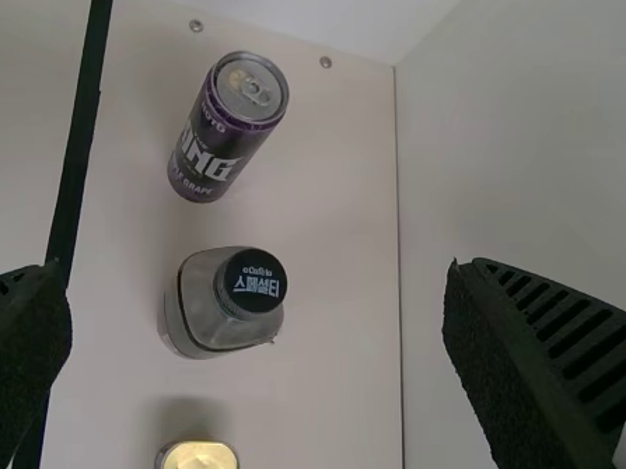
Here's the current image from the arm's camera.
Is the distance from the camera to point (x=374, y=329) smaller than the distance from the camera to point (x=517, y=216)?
nope
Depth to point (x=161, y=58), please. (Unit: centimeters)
about 51.2 centimetres
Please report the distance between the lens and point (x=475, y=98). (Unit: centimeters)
about 48.7 centimetres
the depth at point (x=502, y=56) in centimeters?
about 46.2 centimetres
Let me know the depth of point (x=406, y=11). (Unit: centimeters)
about 54.7 centimetres
